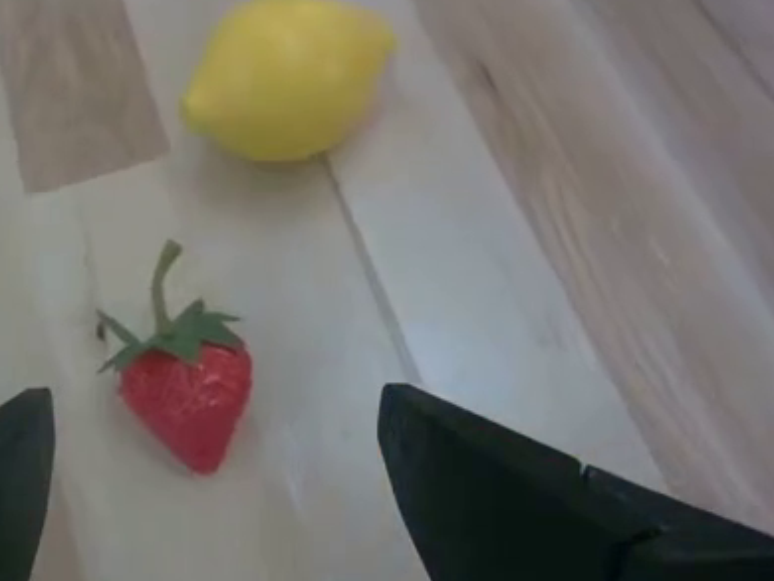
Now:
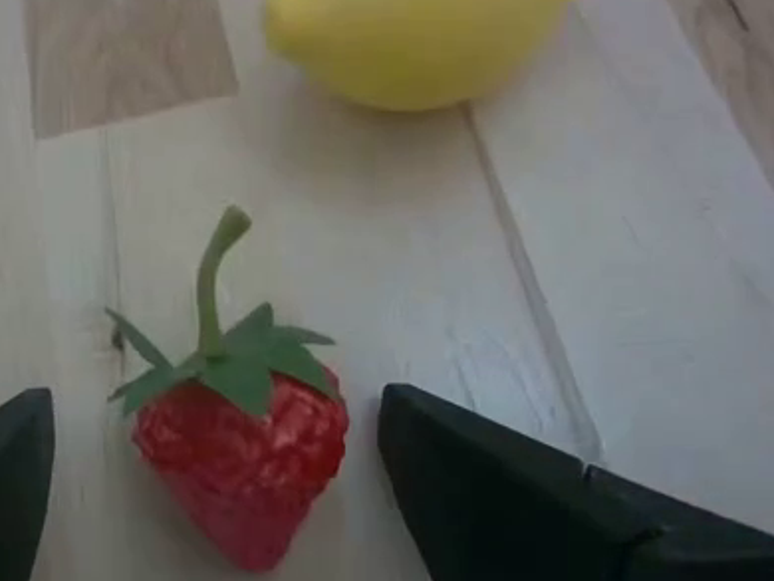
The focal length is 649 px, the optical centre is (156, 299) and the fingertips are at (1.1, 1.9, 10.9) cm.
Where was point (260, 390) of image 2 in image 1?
[196, 351]
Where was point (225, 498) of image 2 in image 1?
[178, 419]
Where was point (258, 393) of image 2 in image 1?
[195, 353]
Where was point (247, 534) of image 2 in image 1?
[195, 440]
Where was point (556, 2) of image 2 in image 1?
[369, 84]
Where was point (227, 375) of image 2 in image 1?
[176, 344]
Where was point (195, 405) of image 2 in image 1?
[156, 364]
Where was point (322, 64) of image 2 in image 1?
[221, 139]
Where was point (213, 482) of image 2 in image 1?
[170, 410]
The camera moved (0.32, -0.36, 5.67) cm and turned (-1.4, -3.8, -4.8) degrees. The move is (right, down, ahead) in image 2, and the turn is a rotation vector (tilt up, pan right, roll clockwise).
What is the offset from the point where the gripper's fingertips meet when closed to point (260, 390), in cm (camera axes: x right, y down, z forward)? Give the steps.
In image 1: (196, 351)
Lens distortion: small
Without the rotation = (196, 351) rotated by (1.4, 3.8, 4.8) degrees = (235, 340)
Parallax in y = 340 - 390 = -50 px
Pixels from centre = 340 - 299 = 41 px
Depth = (focal length × move down - pixels from centre × move ahead) / parallax = (649 × (-0.36) - 41 × 5.67) / (-50) = (-233.64 - 232.47) / (-50) = -466.11 / (-50) = 9.3 cm
Right of the camera = (x - centre x) × depth / focal length = (260 - 156) × 9.3 / 649 = 1.5 cm
Down from the camera = (y - centre y) × depth / focal length = (390 - 299) × 9.3 / 649 = 1.3 cm
From the fingertips = (right, down, depth) - fingertips = (1.5, 1.3, 9.3) - (1.1, 1.9, 10.9) = (0.4, -0.6, -1.6) cm
Is that point where the fingertips would close? maybe
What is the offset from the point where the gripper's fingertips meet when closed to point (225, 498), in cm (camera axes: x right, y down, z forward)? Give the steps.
In image 1: (178, 419)
Lens distortion: small
Without the rotation = (178, 419) rotated by (1.4, 3.8, 4.8) degrees = (212, 406)
Parallax in y = 406 - 498 = -92 px
Pixels from centre = 406 - 299 = 107 px
Depth = (focal length × move down - pixels from centre × move ahead) / parallax = (649 × (-0.36) - 107 × 5.67) / (-92) = (-233.64 - 606.69) / (-92) = -840.33 / (-92) = 9.1 cm
Right of the camera = (x - centre x) × depth / focal length = (225 - 156) × 9.1 / 649 = 1.0 cm
Down from the camera = (y - centre y) × depth / focal length = (498 - 299) × 9.1 / 649 = 2.8 cm
From the fingertips = (right, down, depth) - fingertips = (1.0, 2.8, 9.1) - (1.1, 1.9, 10.9) = (-0.1, 0.9, -1.8) cm
Is that point where the fingertips would close? yes
